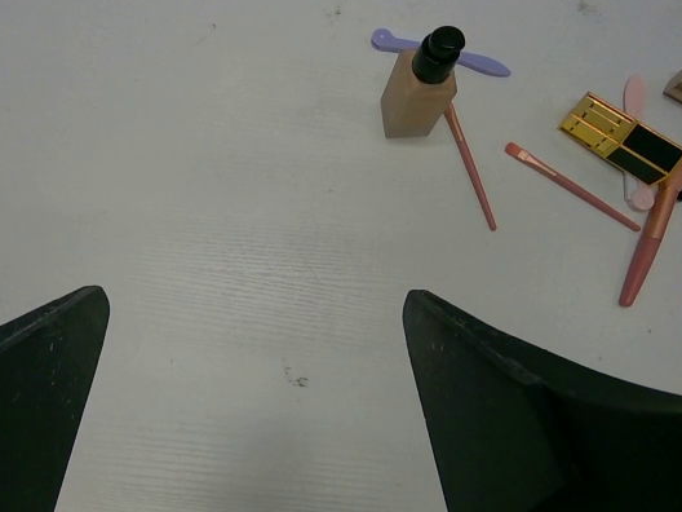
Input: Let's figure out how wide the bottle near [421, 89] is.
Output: 1.6 in
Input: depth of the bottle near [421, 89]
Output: 11.6 in
